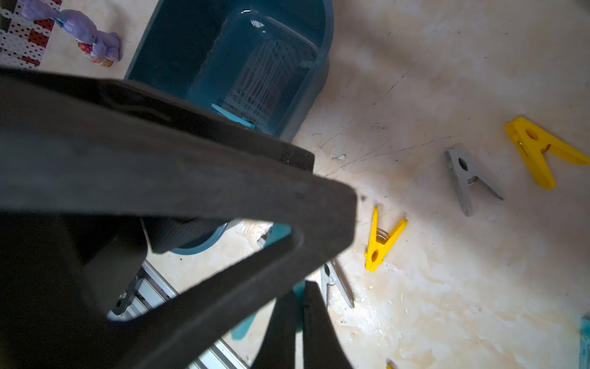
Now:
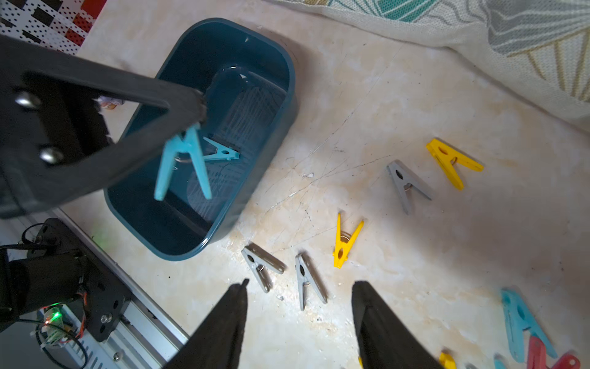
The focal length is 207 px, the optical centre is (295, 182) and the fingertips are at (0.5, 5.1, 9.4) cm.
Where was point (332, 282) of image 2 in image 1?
[361, 284]
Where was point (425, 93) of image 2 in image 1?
[513, 49]
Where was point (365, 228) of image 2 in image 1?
[407, 227]
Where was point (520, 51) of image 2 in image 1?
out of view
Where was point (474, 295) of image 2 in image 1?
[543, 320]
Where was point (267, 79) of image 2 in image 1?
[290, 28]
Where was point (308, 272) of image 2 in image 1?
[334, 272]
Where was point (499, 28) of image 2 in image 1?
out of view
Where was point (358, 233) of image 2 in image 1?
[399, 234]
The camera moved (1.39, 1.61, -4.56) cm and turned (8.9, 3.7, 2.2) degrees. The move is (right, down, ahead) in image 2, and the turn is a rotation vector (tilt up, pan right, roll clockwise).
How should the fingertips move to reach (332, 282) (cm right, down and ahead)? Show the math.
Same point in image 1: (361, 284)
Lens distortion: small
With the camera's turn undone = (361, 284) rotated by (-8.9, -3.7, -2.2) degrees = (357, 322)
Disparity in y = 322 - 282 = 40 px
Pixels from centre = 322 - 182 = 140 px
Depth = (focal length * move down - pixels from centre * move ahead) / disparity = (207 * 1.61 - 140 * (-4.56)) / 40 = (333.27 - (-638.4)) / 40 = 971.67 / 40 = 24.3 cm
Right of the camera ~ 4.4 cm
Down from the camera ~ 11.0 cm
From the fingertips = (right, down, depth) - fingertips = (4.4, 11.0, 24.3) - (0.5, 5.1, 9.4) = (3.9, 5.9, 14.9) cm
Between the fingers? no
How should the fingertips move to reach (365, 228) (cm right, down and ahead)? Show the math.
Same point in image 1: (407, 227)
Lens distortion: small
With the camera's turn undone = (407, 227) rotated by (-8.9, -3.7, -2.2) degrees = (397, 256)
Disparity in x = 397 - 365 = 32 px
Pixels from centre = 397 - 295 = 102 px
Depth = (focal length * move right - pixels from centre * move ahead) / disparity = (207 * 1.39 - 102 * (-4.56)) / 32 = (287.73 - (-465.12)) / 32 = 752.85 / 32 = 23.5 cm
Right of the camera ~ 7.9 cm
Down from the camera ~ 4.9 cm
From the fingertips = (right, down, depth) - fingertips = (7.9, 4.9, 23.5) - (0.5, 5.1, 9.4) = (7.4, -0.2, 14.1) cm
Between the fingers? no
